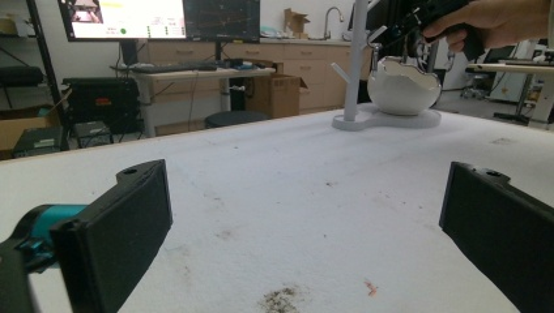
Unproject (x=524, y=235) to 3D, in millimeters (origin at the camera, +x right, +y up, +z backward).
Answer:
(56, -18, -63)

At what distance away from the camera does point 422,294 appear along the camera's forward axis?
0.17 metres

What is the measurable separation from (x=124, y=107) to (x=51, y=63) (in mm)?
912

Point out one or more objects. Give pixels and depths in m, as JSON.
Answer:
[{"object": "white bowl", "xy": [401, 89], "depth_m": 0.515}, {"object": "post", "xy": [356, 59], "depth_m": 0.471}]

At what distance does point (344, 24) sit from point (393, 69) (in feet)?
10.89

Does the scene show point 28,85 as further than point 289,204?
Yes

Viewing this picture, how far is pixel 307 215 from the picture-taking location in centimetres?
24.5

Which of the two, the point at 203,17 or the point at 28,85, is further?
the point at 28,85

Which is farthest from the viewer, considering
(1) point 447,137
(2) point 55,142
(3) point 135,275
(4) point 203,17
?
(4) point 203,17

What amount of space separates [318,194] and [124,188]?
0.744 feet

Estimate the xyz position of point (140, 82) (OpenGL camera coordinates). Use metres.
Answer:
(-0.812, 0.440, -1.678)

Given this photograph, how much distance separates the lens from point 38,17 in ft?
7.20

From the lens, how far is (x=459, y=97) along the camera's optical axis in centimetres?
427.9

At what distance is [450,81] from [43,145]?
15.815ft

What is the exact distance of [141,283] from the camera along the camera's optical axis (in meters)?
0.17

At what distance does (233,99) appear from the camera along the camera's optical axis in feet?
7.69

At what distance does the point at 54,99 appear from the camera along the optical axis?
224.4 centimetres

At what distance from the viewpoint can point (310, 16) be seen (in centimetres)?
325.1
